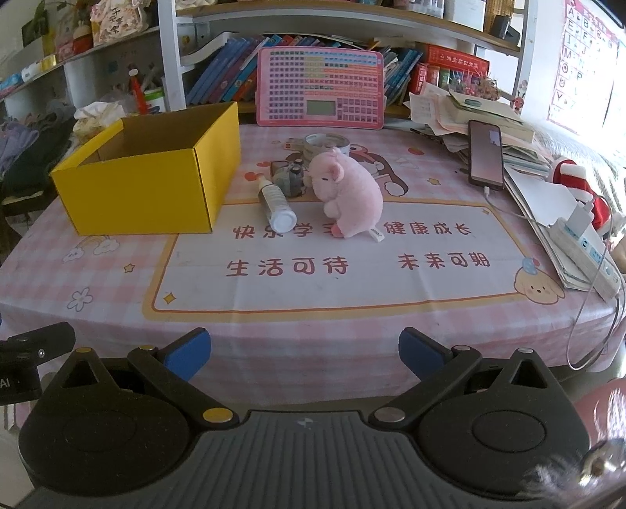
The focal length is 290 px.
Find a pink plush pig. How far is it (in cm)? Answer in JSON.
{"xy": [348, 200], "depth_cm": 33.2}
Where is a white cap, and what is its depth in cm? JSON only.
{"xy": [276, 206], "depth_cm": 35.9}
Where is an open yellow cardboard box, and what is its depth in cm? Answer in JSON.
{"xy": [153, 180], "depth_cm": 32.1}
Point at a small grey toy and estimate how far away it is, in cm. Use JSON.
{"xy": [292, 178], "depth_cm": 40.9}
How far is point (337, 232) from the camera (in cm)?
36.3
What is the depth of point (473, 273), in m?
0.33
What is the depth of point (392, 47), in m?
0.64
